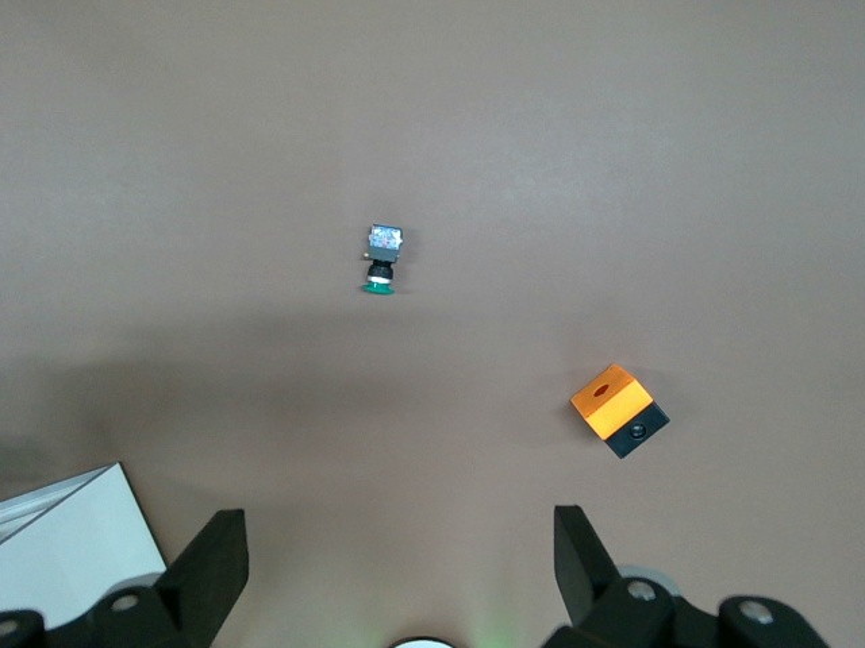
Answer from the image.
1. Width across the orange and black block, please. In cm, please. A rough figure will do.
Just about 7 centimetres.
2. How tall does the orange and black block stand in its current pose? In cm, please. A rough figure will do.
It's 8 centimetres tall.
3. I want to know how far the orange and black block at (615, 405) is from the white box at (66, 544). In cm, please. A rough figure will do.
My estimate is 61 centimetres.
